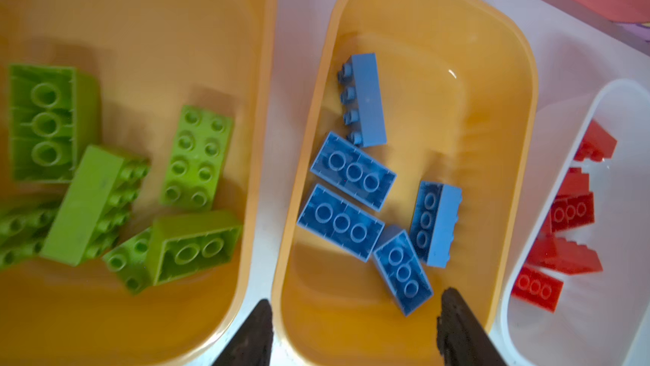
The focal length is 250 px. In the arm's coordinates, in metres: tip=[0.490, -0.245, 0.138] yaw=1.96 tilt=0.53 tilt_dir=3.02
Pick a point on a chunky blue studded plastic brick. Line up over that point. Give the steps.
Chunky blue studded plastic brick: pixel (329, 217)
Going straight down, the gripper lands at: (293, 236)
Error right in the image ≈ 0.025 m
Error up in the image ≈ 0.017 m
Image right, in the arm's axes = (cos(yaw), sin(yaw)) = (cos(1.96), sin(1.96)) = (-0.379, 0.925)
Image up, in the arm's axes = (-sin(yaw), cos(yaw)) = (-0.925, -0.379)
Move = error right × image right + error up × image up = 0.025 × (-0.379, 0.925) + 0.017 × (-0.925, -0.379) = (-0.025, 0.017) m
Goal = tip + move = (0.490, -0.245) + (-0.025, 0.017) = (0.465, -0.228) m
Length of the move = √((-0.025)² + 0.017²) = 0.030 m
Lined up before moving (within 0.02 m)? 0.030 ≥ 0.02, so no
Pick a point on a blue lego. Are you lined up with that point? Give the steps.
Blue lego: pixel (357, 74)
Going straight down, the gripper lands at: (293, 236)
Error right in the image ≈ 0.043 m
Error up in the image ≈ 0.116 m
Image right, in the arm's axes = (cos(yaw), sin(yaw)) = (cos(1.96), sin(1.96)) = (-0.379, 0.925)
Image up, in the arm's axes = (-sin(yaw), cos(yaw)) = (-0.925, -0.379)
Move = error right × image right + error up × image up = 0.043 × (-0.379, 0.925) + 0.116 × (-0.925, -0.379) = (-0.124, -0.004) m
Goal = tip + move = (0.490, -0.245) + (-0.124, -0.004) = (0.366, -0.249) m
Length of the move = √((-0.124)² + (-0.004)²) = 0.124 m
Lined up (within 0.02 m)? 0.124 ≥ 0.02, so no
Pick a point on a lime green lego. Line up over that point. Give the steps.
Lime green lego: pixel (103, 190)
Going straight down, the gripper lands at: (293, 236)
Error right in the image ≈ -0.114 m
Error up in the image ≈ 0.040 m
Image right, in the arm's axes = (cos(yaw), sin(yaw)) = (cos(1.96), sin(1.96)) = (-0.379, 0.925)
Image up, in the arm's axes = (-sin(yaw), cos(yaw)) = (-0.925, -0.379)
Move = error right × image right + error up × image up = -0.114 × (-0.379, 0.925) + 0.040 × (-0.925, -0.379) = (0.006, -0.121) m
Goal = tip + move = (0.490, -0.245) + (0.006, -0.121) = (0.496, -0.366) m
Length of the move = √(0.006² + (-0.121)²) = 0.121 m
Lined up before moving (within 0.02 m)? 0.121 ≥ 0.02, so no
